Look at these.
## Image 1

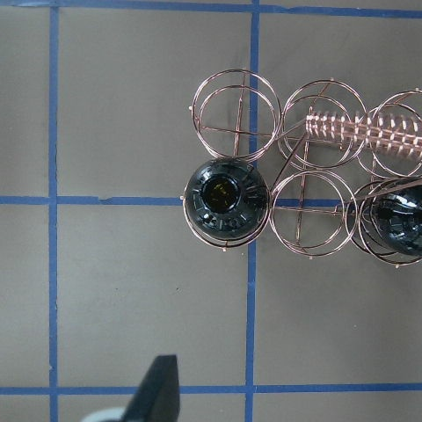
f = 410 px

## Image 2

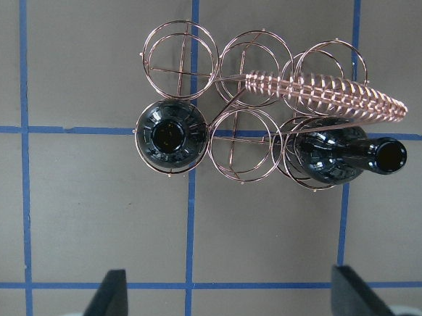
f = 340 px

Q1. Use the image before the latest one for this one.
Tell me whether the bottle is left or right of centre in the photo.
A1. right

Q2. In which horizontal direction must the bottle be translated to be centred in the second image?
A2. left

